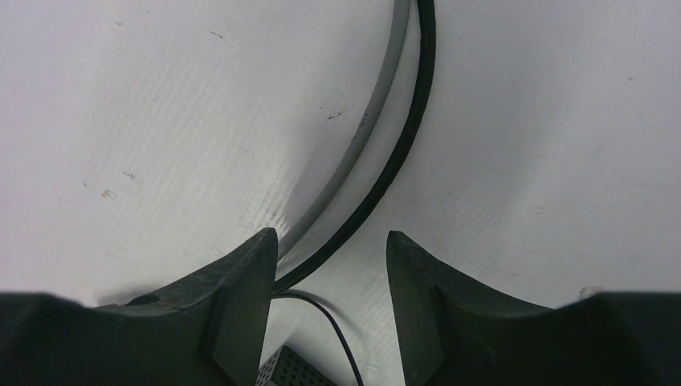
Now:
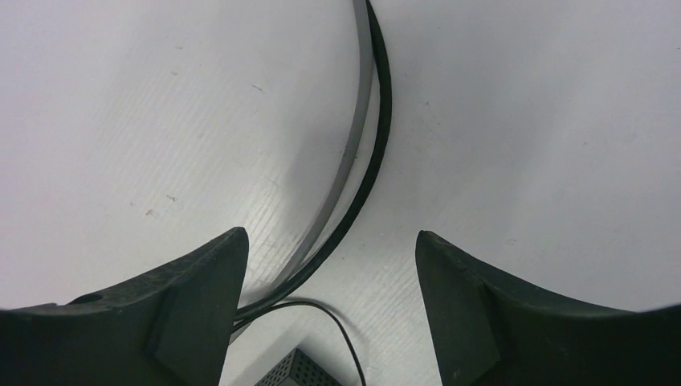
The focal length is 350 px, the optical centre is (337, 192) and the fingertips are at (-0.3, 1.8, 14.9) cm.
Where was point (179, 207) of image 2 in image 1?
[138, 185]
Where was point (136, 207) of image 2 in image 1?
[91, 187]
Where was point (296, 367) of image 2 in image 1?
[282, 367]
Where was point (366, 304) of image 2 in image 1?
[368, 298]
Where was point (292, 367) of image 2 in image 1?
[277, 369]
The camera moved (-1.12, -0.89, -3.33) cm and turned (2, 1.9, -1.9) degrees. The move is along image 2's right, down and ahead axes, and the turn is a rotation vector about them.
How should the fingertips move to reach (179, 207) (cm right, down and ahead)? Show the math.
In image 1: (138, 185)
Lens distortion: small
Corrected for the turn = (138, 185) rotated by (-2, -1.9, 1.9) degrees = (123, 190)
Shift in x = 123 - 179 = -56 px
Pixels from centre = 123 - 337 = -214 px
Depth = (focal length * move right - pixels from centre * move ahead) / shift = (350 * (-1.12) - (-214) * (-3.33)) / (-56) = (-392 - 712.62) / (-56) = -1104.62 / (-56) = 19.7 cm
Right of the camera = (x - centre x) * depth / focal length = (179 - 337) * 19.7 / 350 = -8.9 cm
Down from the camera = (y - centre y) * depth / focal length = (207 - 192) * 19.7 / 350 = 0.8 cm
From the fingertips = (right, down, depth) - fingertips = (-8.9, 0.8, 19.7) - (-0.3, 1.8, 14.9) = (-8.6, -1.0, 4.8) cm
Is that point where the fingertips would close? no
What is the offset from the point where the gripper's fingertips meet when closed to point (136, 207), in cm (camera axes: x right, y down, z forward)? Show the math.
In image 1: (91, 187)
Lens distortion: small
Corrected for the turn = (91, 187) rotated by (-2, -1.9, 1.9) degrees = (73, 191)
Shift in x = 73 - 136 = -63 px
Pixels from centre = 73 - 337 = -264 px
Depth = (focal length * move right - pixels from centre * move ahead) / shift = (350 * (-1.12) - (-264) * (-3.33)) / (-63) = (-392 - 879.12) / (-63) = -1271.12 / (-63) = 20.2 cm
Right of the camera = (x - centre x) * depth / focal length = (136 - 337) * 20.2 / 350 = -11.6 cm
Down from the camera = (y - centre y) * depth / focal length = (207 - 192) * 20.2 / 350 = 0.9 cm
From the fingertips = (right, down, depth) - fingertips = (-11.6, 0.9, 20.2) - (-0.3, 1.8, 14.9) = (-11.3, -0.9, 5.3) cm
Is that point where the fingertips would close? no
